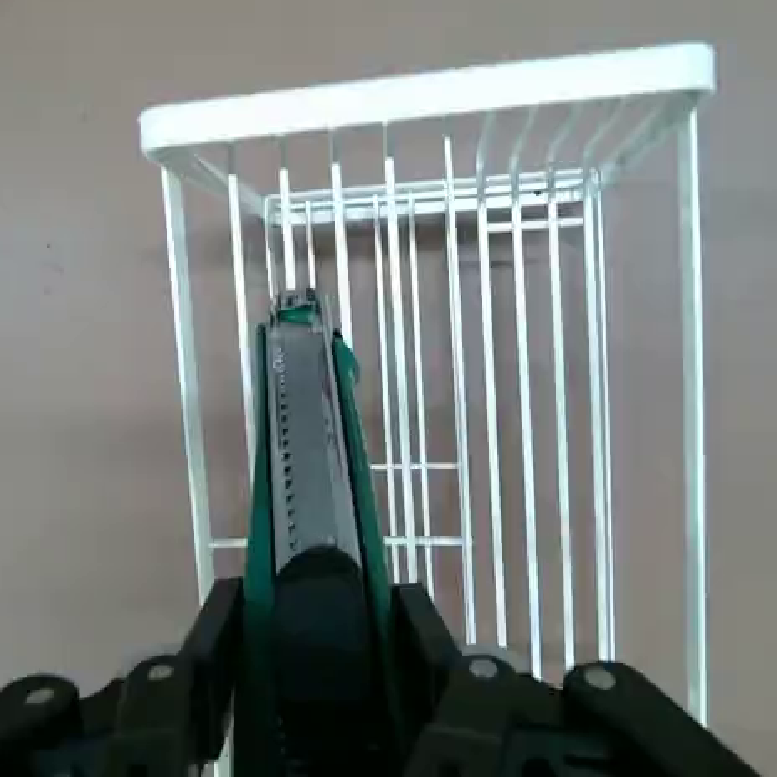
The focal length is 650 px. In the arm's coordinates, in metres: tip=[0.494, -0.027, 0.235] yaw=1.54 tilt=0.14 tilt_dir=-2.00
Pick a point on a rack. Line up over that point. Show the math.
Rack: pixel (563, 394)
Spot straight below the gripper: (328, 605)
Error right in the image: about 0.093 m
Error up in the image: about 0.030 m
Image right, in the arm's axes = (cos(yaw), sin(yaw)) = (cos(1.54), sin(1.54)) = (0.031, 1.000)
Image up, in the arm's axes = (-sin(yaw), cos(yaw)) = (-1.000, 0.031)
Move = error right * image right + error up * image up = 0.093 * (0.031, 1.000) + 0.030 * (-1.000, 0.031) = (-0.027, 0.094) m
Target = tip + move = (0.494, -0.027) + (-0.027, 0.094) = (0.467, 0.067) m
Distance to move = sqrt((-0.027)^2 + 0.094^2) = 0.098 m
Lined up before the move (within 0.02 m)? 0.098 >= 0.02, so no
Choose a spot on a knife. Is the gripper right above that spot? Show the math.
Knife: pixel (303, 451)
Spot straight below the gripper: (328, 605)
Error right in the image: about -0.004 m
Error up in the image: about 0.038 m
Image right, in the arm's axes = (cos(yaw), sin(yaw)) = (cos(1.54), sin(1.54)) = (0.031, 1.000)
Image up, in the arm's axes = (-sin(yaw), cos(yaw)) = (-1.000, 0.031)
Move = error right * image right + error up * image up = -0.004 * (0.031, 1.000) + 0.038 * (-1.000, 0.031) = (-0.038, -0.003) m
Target = tip + move = (0.494, -0.027) + (-0.038, -0.003) = (0.456, -0.030) m
Distance to move = sqrt((-0.038)^2 + (-0.003)^2) = 0.038 m
Lined up (within 0.02 m)? 0.038 >= 0.02, so no
